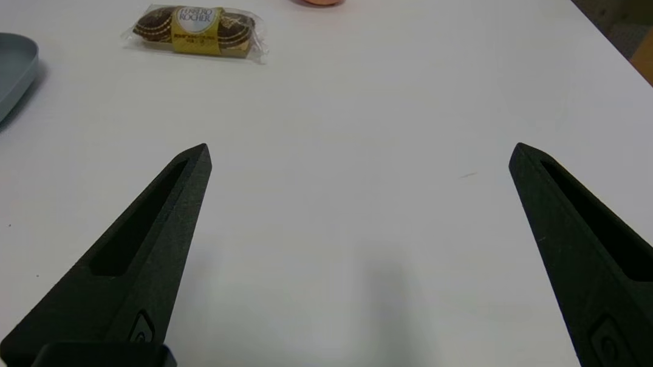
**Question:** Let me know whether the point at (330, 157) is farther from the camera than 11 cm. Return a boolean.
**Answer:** true

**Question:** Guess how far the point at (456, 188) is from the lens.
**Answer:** 26.6 cm

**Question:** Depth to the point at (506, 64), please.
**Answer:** 38.4 cm

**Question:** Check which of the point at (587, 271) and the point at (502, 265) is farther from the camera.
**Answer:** the point at (502, 265)

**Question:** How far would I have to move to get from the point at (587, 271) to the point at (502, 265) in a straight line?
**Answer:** 15.6 cm

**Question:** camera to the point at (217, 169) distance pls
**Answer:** 26.4 cm

